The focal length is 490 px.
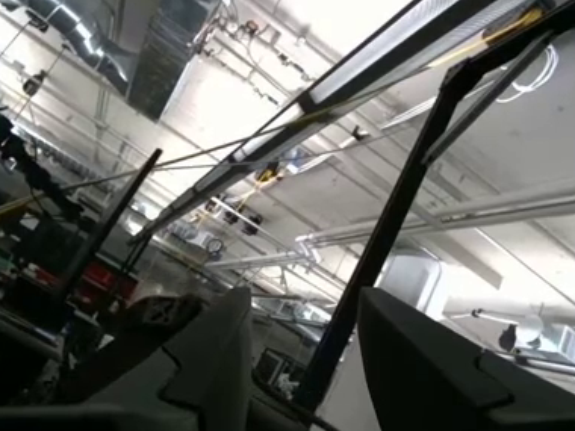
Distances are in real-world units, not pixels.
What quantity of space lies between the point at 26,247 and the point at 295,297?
121.73 inches

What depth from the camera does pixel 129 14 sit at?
343.8cm

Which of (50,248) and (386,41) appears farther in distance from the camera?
(50,248)

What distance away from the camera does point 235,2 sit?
113.13 inches

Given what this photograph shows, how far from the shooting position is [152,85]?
3745 mm

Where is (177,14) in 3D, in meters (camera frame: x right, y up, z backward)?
(-0.660, 1.204, -2.907)

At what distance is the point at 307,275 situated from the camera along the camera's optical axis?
218.82 inches

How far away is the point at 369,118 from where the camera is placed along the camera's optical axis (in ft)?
10.798

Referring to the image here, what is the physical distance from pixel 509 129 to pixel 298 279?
128.83 inches

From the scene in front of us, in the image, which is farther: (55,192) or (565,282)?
(565,282)

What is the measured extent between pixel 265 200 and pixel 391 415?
520.1 cm

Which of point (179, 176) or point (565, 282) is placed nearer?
point (565, 282)

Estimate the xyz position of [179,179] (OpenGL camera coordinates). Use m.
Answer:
(-1.198, 0.399, -5.347)

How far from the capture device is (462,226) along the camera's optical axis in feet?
11.967

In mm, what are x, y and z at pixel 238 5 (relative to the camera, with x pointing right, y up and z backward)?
(-294, 1237, -2878)

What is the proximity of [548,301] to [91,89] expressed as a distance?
14.951ft

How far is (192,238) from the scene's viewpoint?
18.483 ft

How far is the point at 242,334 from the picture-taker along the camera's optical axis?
9.0cm

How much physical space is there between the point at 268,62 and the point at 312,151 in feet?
3.187

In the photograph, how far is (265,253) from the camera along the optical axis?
5.734m

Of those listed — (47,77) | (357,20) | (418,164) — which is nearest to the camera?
(418,164)

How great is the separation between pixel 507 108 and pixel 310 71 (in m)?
1.143

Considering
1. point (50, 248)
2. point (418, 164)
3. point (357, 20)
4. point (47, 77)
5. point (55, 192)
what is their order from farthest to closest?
point (47, 77), point (50, 248), point (357, 20), point (55, 192), point (418, 164)
